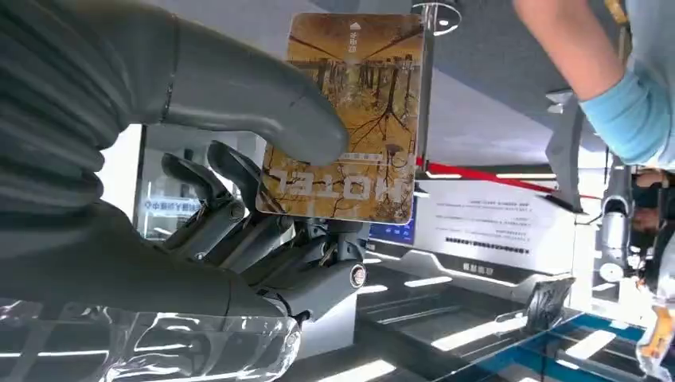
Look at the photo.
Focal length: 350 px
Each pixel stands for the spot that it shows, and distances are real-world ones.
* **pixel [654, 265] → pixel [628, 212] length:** 0.22 m
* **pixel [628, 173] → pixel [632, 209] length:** 0.15 m
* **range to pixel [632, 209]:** 1.42 m
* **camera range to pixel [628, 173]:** 1.43 m
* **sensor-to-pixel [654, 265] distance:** 1.33 m
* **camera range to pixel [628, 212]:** 1.42 m
